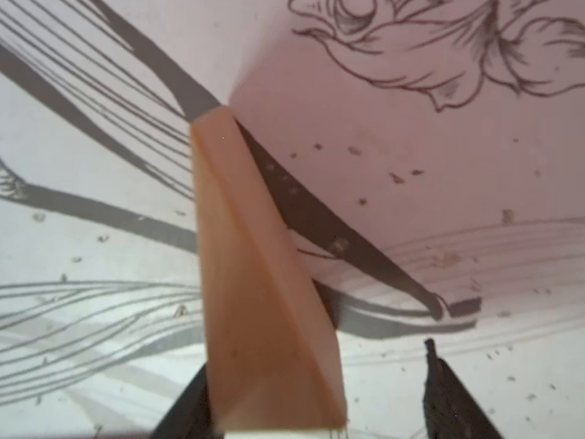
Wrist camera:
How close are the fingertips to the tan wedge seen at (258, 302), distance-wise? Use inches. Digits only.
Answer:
1.5
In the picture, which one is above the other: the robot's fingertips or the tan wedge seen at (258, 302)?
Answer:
the tan wedge seen at (258, 302)
